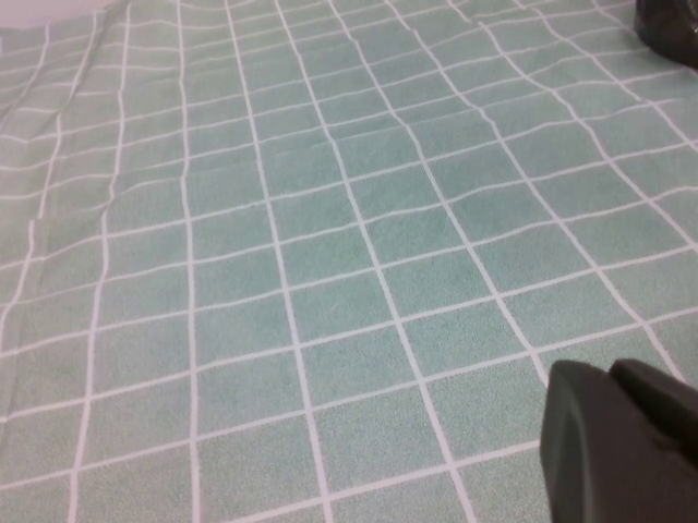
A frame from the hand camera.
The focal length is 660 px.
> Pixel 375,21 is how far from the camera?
I'd say 55.6 centimetres.
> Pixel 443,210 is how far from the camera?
I'd say 35.1 centimetres.
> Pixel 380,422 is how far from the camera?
I'd say 25.9 centimetres.
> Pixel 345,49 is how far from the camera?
I'd say 52.2 centimetres.
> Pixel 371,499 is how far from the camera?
I'd say 23.6 centimetres.
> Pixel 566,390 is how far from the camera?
I'd say 9.7 centimetres.
